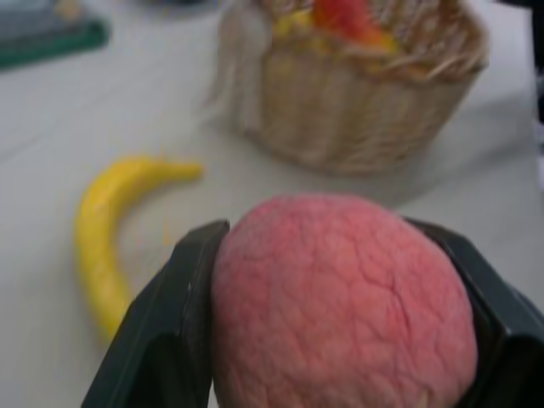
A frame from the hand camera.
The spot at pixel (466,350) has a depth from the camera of 56 millimetres.
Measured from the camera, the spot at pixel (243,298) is 62 millimetres away.
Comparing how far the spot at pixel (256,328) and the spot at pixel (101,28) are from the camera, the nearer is the spot at pixel (256,328).
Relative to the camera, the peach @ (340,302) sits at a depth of 56 millimetres.
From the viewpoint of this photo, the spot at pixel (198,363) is 60 millimetres away.
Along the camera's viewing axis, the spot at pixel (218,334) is 65 millimetres out.
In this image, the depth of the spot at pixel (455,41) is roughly 300 millimetres.
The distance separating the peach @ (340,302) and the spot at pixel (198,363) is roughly 28 millimetres.
